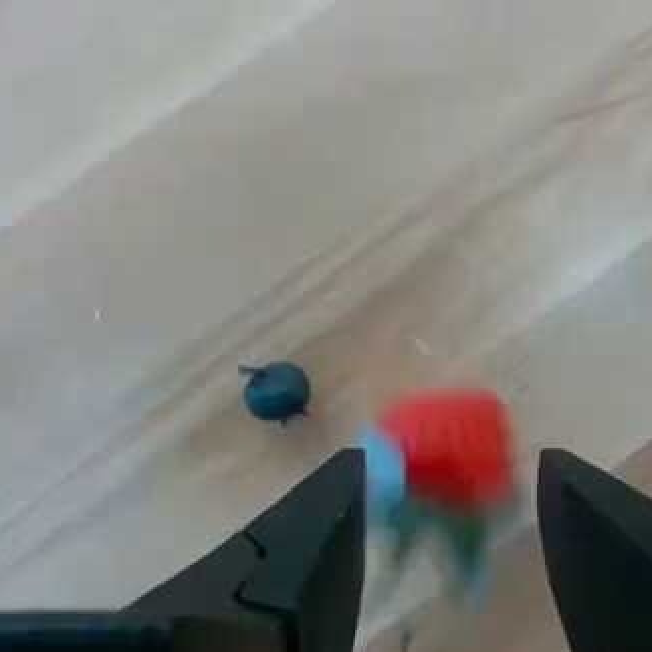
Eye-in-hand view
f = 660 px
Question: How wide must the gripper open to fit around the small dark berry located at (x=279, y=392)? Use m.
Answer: About 0.015 metres across.

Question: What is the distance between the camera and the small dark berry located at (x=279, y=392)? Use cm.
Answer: Its depth is about 15.1 centimetres.

